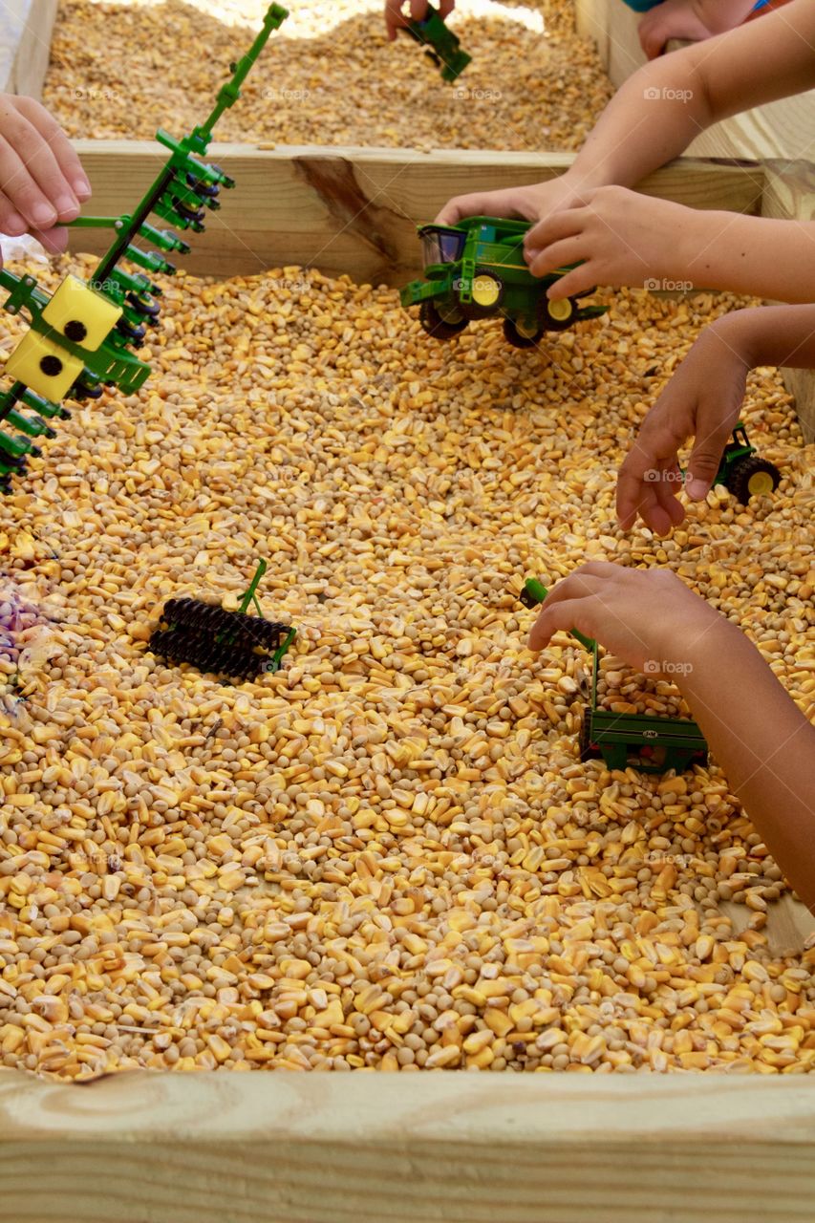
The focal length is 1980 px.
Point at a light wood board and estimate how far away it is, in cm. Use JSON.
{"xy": [356, 200], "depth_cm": 134.7}
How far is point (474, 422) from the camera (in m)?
1.26
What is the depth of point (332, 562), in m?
1.15
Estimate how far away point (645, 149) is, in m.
1.31
